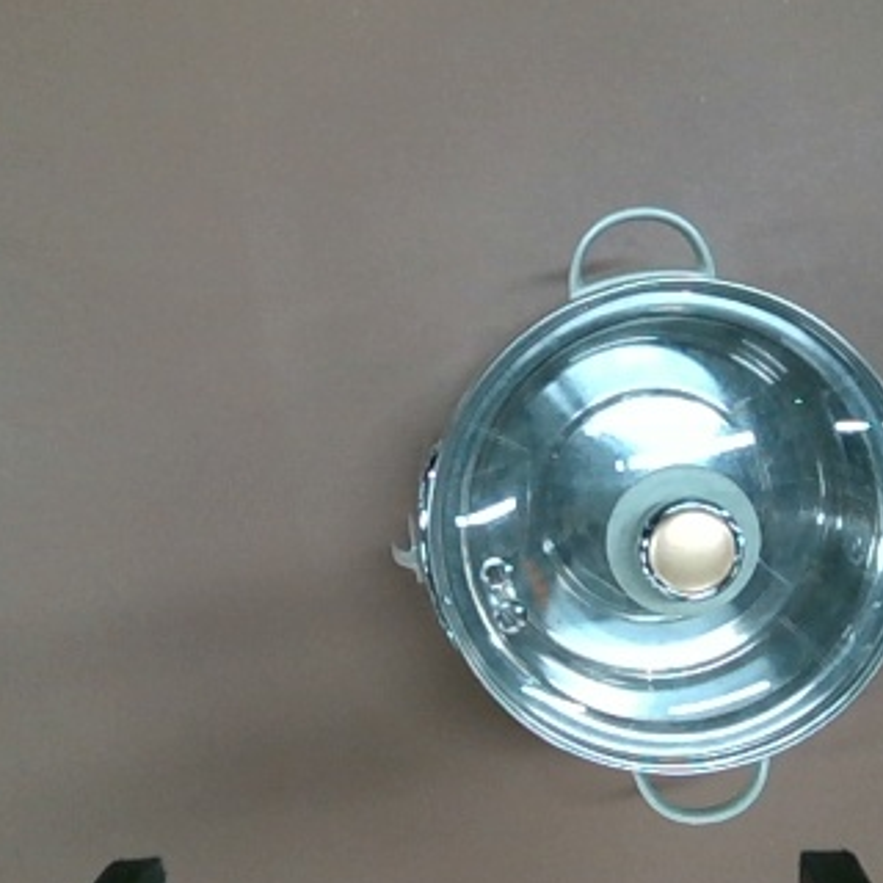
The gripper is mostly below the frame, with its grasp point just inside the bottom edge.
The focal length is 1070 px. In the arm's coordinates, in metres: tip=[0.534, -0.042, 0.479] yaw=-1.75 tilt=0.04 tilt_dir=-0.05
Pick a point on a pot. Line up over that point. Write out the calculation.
Pot: pixel (663, 550)
Going straight down, the gripper lands at: (532, 528)
Error right in the picture ≈ 0.060 m
Error up in the picture ≈ 0.006 m, ignoring height (the point only appears below the landing spot because of the viewpoint)
Picture right, in the arm's axes = (cos(yaw), sin(yaw)) = (cos(-1.75), sin(-1.75)) = (-0.178, -0.984)
Picture up, in the arm's axes = (-sin(yaw), cos(yaw)) = (0.984, -0.178)
Move = error right · picture right + error up · picture up = 0.060 · (-0.178, -0.984) + 0.006 · (0.984, -0.178) = (-0.005, -0.060) m
New position = tip + move = (0.534, -0.042) + (-0.005, -0.060) = (0.529, -0.102) m
Length of the move = √((-0.005)² + (-0.060)²) = 0.060 m
Lined up already (within 0.02 m)? 0.060 ≥ 0.02, so no
